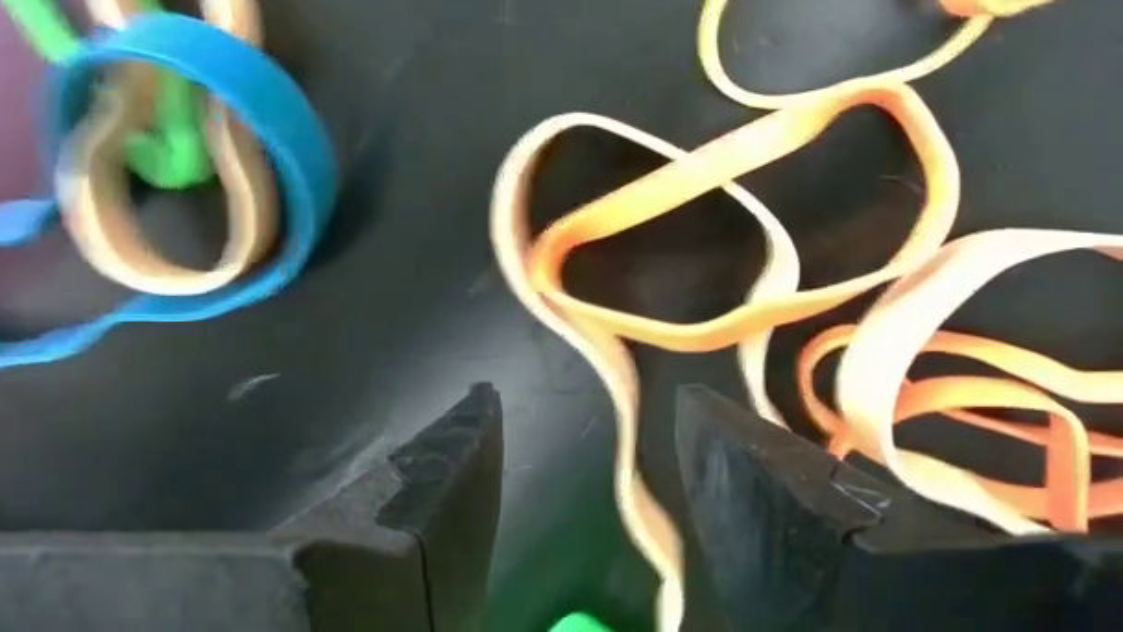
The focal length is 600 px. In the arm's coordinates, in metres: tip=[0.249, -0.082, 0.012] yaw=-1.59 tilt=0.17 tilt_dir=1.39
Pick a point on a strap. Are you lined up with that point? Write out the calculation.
Strap: at (165, 39)
Going straight down, the gripper lands at: (597, 383)
Error right in the picture ≈ -0.071 m
Error up in the picture ≈ 0.064 m
Picture right, in the arm's axes = (cos(yaw), sin(yaw)) = (cos(-1.59), sin(-1.59)) = (-0.019, -1.000)
Picture up, in the arm's axes = (-sin(yaw), cos(yaw)) = (1.000, -0.019)
Move = error right * picture right + error up * picture up = -0.071 * (-0.019, -1.000) + 0.064 * (1.000, -0.019) = (0.065, 0.070) m
New position = tip + move = (0.249, -0.082) + (0.065, 0.070) = (0.314, -0.012) m
Distance to move = sqrt(0.065^2 + 0.070^2) = 0.096 m
Lined up (within 0.02 m)? 0.096 >= 0.02, so no
